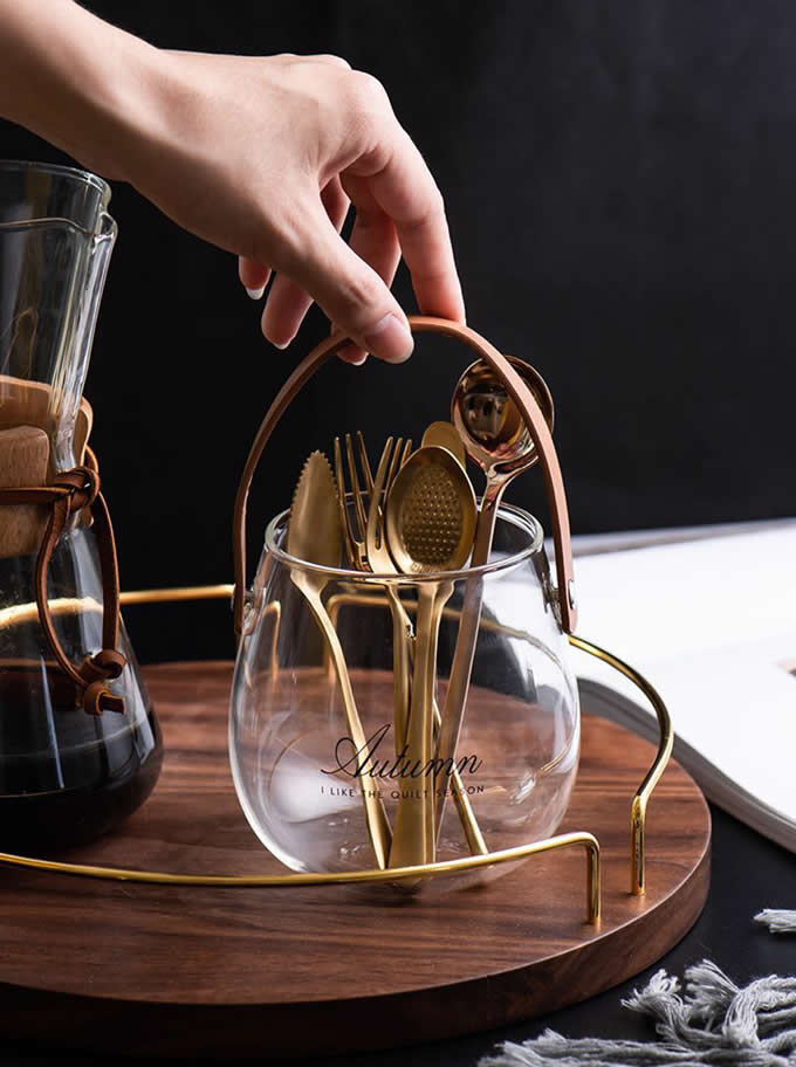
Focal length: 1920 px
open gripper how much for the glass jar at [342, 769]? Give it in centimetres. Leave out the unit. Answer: 10.9
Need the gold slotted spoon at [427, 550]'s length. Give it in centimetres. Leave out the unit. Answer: 12.8
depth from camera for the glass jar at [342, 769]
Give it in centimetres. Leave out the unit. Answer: 59.4
